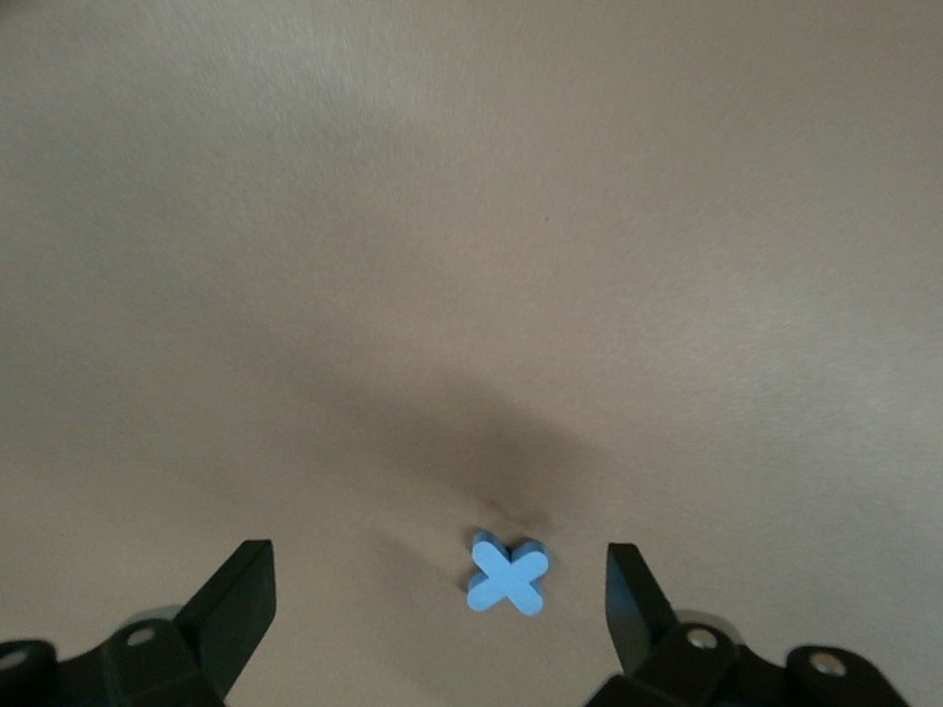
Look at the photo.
1. How far sideways, vertically and forward or back is the blue cross-shaped letter @ (509,576) from the tool tip?
right: 2.1 cm, down: 0.7 cm and forward: 1.3 cm
